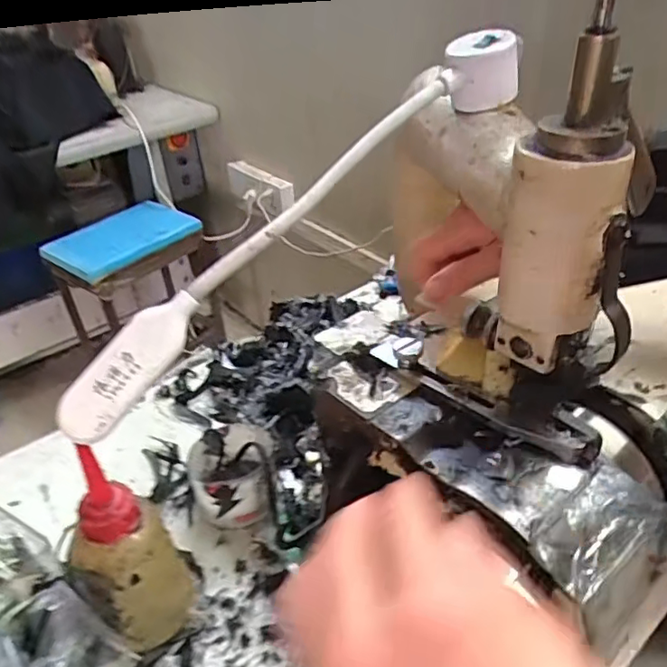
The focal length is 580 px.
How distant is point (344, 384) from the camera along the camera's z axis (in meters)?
0.384

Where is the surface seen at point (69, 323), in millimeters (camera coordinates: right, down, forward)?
(-709, -28, 1562)

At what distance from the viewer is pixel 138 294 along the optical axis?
1.603 metres

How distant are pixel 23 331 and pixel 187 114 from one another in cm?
70.0

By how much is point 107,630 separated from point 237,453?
0.527 feet

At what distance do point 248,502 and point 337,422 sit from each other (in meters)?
0.111

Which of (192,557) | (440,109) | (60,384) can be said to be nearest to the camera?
(440,109)

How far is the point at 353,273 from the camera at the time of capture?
1322 mm

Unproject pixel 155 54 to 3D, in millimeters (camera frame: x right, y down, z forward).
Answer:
(-500, -785, 1639)

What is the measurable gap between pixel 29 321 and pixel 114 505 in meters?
1.340

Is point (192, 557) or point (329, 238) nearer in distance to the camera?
point (192, 557)

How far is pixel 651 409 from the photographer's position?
35.3cm

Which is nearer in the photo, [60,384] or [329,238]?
[329,238]

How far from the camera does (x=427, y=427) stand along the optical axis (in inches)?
13.71

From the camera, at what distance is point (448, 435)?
0.344 meters

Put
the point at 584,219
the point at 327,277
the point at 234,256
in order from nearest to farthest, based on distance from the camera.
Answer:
the point at 584,219 < the point at 234,256 < the point at 327,277

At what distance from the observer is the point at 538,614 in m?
0.172

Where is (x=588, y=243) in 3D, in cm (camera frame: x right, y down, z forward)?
(11.3, -4.0, 25.8)

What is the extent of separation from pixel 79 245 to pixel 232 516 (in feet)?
3.441

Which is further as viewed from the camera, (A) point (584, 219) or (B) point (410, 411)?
(B) point (410, 411)

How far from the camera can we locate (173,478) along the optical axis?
0.503m

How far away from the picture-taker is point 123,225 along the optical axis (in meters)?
1.344

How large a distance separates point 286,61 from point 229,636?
949 millimetres
